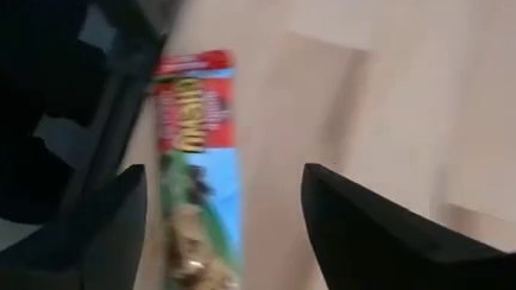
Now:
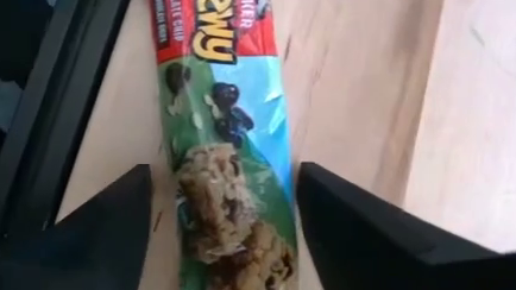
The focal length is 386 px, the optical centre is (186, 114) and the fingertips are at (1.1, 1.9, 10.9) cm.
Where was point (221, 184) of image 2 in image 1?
[187, 230]
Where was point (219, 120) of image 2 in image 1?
[191, 189]
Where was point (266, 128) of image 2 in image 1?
[224, 195]
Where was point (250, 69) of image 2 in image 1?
[214, 156]
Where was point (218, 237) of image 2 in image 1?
[182, 263]
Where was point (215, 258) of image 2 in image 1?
[184, 276]
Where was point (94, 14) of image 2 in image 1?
[121, 113]
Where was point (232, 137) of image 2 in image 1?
[199, 200]
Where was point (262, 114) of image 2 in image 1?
[222, 186]
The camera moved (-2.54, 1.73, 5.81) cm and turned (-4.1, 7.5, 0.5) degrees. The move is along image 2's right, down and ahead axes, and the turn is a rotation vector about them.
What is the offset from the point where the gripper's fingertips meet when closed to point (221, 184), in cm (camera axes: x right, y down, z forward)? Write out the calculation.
In image 1: (187, 230)
Lens distortion: small
With the camera's turn undone = (187, 230) rotated by (4.1, -7.5, -0.5) degrees = (138, 201)
Parallax in x = 138 - 221 = -83 px
Pixels from centre = 138 - 186 = -48 px
Depth = (focal length * move right - pixels from centre * move ahead) / parallax = (386 * (-2.54) - (-48) * 5.81) / (-83) = (-980.44 - (-278.88)) / (-83) = -701.56 / (-83) = 8.5 cm
Right of the camera = (x - centre x) * depth / focal length = (221 - 186) * 8.5 / 386 = 0.8 cm
Down from the camera = (y - centre y) * depth / focal length = (184 - 114) * 8.5 / 386 = 1.5 cm
From the fingertips = (right, down, depth) - fingertips = (0.8, 1.5, 8.5) - (1.1, 1.9, 10.9) = (-0.3, -0.4, -2.4) cm
Is that point where the fingertips would close? maybe
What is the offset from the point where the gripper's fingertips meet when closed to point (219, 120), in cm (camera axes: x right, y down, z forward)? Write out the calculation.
In image 1: (191, 189)
Lens distortion: small
With the camera's turn undone = (191, 189) rotated by (4.1, -7.5, -0.5) degrees = (141, 161)
Parallax in x = 141 - 219 = -78 px
Pixels from centre = 141 - 186 = -45 px
Depth = (focal length * move right - pixels from centre * move ahead) / parallax = (386 * (-2.54) - (-45) * 5.81) / (-78) = (-980.44 - (-261.45)) / (-78) = -718.99 / (-78) = 9.2 cm
Right of the camera = (x - centre x) * depth / focal length = (219 - 186) * 9.2 / 386 = 0.8 cm
Down from the camera = (y - centre y) * depth / focal length = (120 - 114) * 9.2 / 386 = 0.1 cm
From the fingertips = (right, down, depth) - fingertips = (0.8, 0.1, 9.2) - (1.1, 1.9, 10.9) = (-0.3, -1.8, -1.7) cm
Is that point where the fingertips would close? no
